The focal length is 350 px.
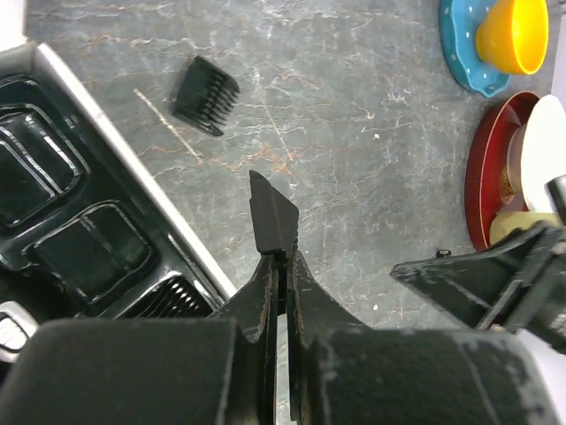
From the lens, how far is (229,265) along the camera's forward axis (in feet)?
0.98

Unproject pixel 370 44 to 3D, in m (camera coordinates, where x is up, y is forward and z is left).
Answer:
(0.183, 0.372, -0.089)

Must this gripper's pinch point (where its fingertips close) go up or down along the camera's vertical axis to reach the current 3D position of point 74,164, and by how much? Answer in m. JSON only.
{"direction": "up", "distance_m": 0.045}

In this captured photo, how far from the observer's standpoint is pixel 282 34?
1.007 ft

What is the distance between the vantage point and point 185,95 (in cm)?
25.2

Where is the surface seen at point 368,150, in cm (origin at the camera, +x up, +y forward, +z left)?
(7.1, 38.7, -8.9)

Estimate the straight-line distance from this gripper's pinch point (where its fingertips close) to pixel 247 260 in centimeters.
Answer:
16.5

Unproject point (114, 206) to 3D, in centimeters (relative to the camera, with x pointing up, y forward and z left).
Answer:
(0.4, 19.4, 9.7)

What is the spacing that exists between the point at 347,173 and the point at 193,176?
0.17m

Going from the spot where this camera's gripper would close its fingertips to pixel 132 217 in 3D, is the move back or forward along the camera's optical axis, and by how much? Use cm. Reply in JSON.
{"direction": "forward", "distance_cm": 5.0}

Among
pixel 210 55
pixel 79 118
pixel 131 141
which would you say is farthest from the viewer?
pixel 210 55

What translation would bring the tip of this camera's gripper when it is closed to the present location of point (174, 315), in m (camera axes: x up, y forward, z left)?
(-0.047, 0.074, 0.072)

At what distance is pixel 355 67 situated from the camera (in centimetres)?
36.2

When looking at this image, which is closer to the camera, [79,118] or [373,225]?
[79,118]

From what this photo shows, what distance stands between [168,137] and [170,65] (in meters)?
0.05

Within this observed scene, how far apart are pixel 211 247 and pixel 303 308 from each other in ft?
0.70

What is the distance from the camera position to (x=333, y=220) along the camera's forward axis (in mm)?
366

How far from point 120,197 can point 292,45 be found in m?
0.21

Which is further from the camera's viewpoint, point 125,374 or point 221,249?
point 221,249

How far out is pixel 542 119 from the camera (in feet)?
1.90

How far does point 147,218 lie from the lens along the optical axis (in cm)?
20.2

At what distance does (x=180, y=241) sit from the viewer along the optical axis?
0.698 feet

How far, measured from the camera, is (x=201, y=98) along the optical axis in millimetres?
259

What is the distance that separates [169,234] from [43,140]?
0.264 feet

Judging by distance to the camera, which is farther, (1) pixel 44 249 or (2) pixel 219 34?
(2) pixel 219 34

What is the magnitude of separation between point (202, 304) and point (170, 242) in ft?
0.16

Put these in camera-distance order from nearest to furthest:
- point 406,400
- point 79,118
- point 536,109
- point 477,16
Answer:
point 406,400
point 79,118
point 477,16
point 536,109
